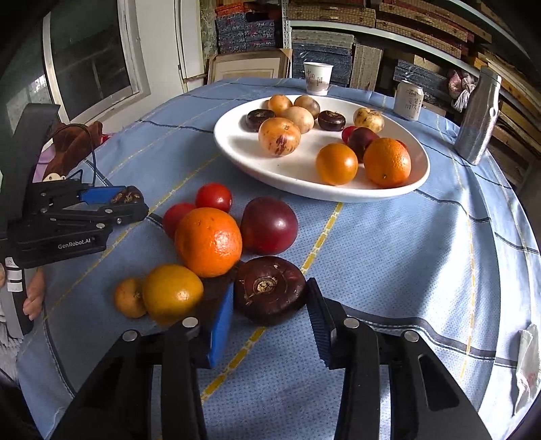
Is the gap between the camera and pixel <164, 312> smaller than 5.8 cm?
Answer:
no
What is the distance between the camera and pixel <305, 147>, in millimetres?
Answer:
roughly 229 mm
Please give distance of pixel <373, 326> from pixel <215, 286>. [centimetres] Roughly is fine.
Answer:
roughly 11 cm
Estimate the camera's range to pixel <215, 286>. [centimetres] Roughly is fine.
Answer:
roughly 13 cm
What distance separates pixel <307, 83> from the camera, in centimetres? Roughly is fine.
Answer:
roughly 42 cm
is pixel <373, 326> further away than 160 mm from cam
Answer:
no
